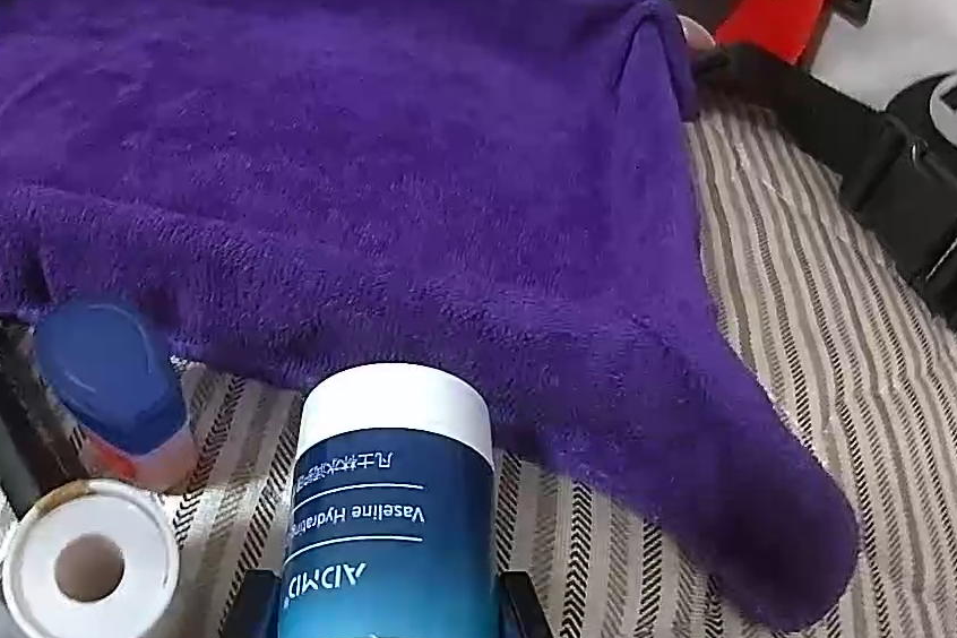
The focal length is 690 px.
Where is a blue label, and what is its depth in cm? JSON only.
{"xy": [387, 555], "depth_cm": 9.4}
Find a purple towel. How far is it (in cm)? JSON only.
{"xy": [325, 157], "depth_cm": 20.2}
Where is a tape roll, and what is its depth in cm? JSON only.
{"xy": [92, 555], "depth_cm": 10.2}
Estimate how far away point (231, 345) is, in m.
0.148
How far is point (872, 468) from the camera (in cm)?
15.1
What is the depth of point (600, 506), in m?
0.140
